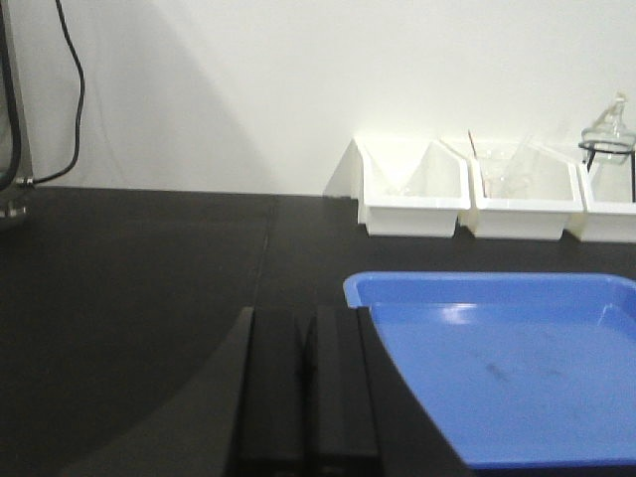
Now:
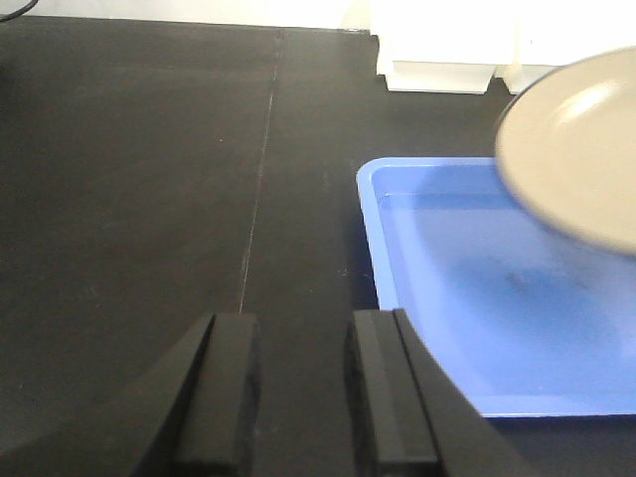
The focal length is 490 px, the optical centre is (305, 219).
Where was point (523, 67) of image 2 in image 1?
[481, 212]
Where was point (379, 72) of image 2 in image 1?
[359, 221]
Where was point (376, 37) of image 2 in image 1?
[355, 200]
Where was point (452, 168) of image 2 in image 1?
[427, 280]
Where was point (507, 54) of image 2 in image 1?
[465, 202]
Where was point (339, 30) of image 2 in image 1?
[324, 196]
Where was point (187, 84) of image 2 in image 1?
[192, 231]
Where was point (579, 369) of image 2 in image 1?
[564, 438]
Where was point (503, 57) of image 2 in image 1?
[462, 203]
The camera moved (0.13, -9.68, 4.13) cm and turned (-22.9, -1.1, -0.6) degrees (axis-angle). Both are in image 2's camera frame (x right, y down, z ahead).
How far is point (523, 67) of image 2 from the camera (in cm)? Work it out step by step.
Same point in image 1: (481, 212)
Lens distortion: small
Without the rotation = (481, 212) rotated by (22.9, 1.1, 0.6) degrees = (510, 5)
Disparity in y = 5 - 67 = -62 px
Pixels from centre = 5 - 219 = -214 px
Depth = (focal length · move down - pixels from centre · move ahead) / disparity = (490 · (-9.68) - (-214) · 4.13) / (-62) = (-4743.2 - (-883.82)) / (-62) = -3859.38 / (-62) = 62.2 cm
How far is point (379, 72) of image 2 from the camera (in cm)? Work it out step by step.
Same point in image 1: (359, 221)
Lens distortion: small
Without the rotation = (359, 221) rotated by (22.9, 1.1, 0.6) degrees = (375, 15)
Disparity in y = 15 - 72 = -57 px
Pixels from centre = 15 - 219 = -204 px
Depth = (focal length · move down - pixels from centre · move ahead) / disparity = (490 · (-9.68) - (-204) · 4.13) / (-57) = (-4743.2 - (-842.52)) / (-57) = -3900.68 / (-57) = 68.4 cm
